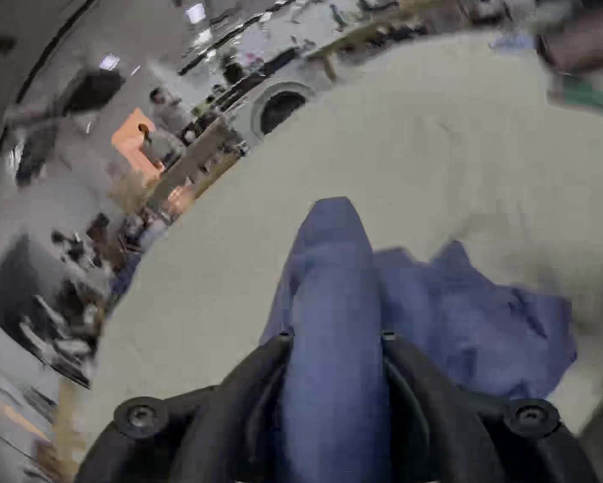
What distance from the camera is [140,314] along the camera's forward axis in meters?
0.630

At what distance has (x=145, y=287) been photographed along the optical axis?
74.7 cm

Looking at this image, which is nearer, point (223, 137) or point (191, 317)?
point (191, 317)

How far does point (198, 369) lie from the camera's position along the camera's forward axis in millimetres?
306

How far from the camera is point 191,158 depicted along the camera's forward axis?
136.7 cm

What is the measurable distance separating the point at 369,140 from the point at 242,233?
0.294m

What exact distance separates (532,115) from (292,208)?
0.388 meters

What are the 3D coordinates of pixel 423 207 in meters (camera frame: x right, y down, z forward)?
(0.126, -0.034, 0.229)

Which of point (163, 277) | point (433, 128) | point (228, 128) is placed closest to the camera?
point (433, 128)

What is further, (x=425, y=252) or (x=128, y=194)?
(x=128, y=194)

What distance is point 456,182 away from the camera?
0.710 ft

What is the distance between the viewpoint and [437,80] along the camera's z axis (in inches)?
14.46

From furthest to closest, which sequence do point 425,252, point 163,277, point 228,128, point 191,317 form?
point 228,128 → point 163,277 → point 191,317 → point 425,252

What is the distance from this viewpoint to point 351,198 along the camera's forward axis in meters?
0.316

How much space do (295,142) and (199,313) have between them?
476mm

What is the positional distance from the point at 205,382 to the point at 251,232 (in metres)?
0.265

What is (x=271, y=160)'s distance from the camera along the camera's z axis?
25.23 inches

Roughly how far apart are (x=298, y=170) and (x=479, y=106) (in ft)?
1.167

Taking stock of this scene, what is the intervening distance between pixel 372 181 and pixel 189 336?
0.382 m

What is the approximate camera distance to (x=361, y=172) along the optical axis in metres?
0.338

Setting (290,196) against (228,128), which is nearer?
(290,196)

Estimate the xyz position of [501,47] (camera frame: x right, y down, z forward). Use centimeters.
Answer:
(44.8, -43.6, 29.7)

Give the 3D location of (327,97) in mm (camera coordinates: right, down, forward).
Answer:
(79, -480, 717)
